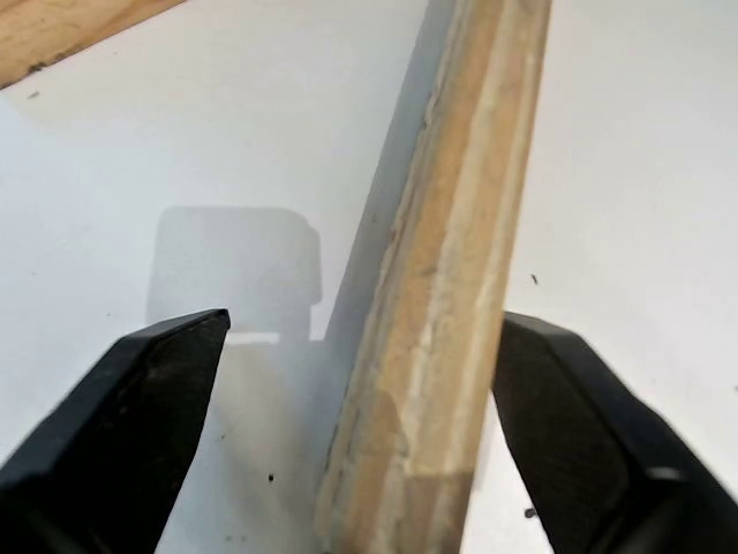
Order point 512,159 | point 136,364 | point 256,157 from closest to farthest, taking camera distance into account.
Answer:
point 136,364
point 512,159
point 256,157

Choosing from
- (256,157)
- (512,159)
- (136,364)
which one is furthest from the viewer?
(256,157)

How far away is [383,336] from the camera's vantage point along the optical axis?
3.06 inches

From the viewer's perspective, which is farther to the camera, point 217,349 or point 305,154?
point 305,154

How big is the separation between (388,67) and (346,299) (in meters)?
0.099

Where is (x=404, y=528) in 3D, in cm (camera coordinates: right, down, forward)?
(0.8, 4.2, 6.4)

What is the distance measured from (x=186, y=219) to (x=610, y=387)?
0.130 metres

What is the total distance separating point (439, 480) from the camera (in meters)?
0.067

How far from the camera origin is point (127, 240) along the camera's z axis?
0.122 meters

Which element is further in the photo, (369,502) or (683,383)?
(683,383)

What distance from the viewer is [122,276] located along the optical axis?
118 mm

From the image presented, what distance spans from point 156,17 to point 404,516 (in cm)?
20.4

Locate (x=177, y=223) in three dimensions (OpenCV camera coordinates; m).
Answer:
(-0.065, -0.026, 0.124)

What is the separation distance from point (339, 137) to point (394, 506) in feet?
0.400

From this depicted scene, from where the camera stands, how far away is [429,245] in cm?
8.1

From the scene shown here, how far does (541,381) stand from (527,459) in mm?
19

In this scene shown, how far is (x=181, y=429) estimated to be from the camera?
79 mm

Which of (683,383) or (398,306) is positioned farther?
(683,383)

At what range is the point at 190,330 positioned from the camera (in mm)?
81

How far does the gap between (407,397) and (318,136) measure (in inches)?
4.18

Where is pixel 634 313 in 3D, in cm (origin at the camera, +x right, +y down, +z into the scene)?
(9.1, 0.6, 11.7)

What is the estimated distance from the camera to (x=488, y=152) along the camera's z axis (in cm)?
9.0

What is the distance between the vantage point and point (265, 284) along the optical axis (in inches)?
4.65
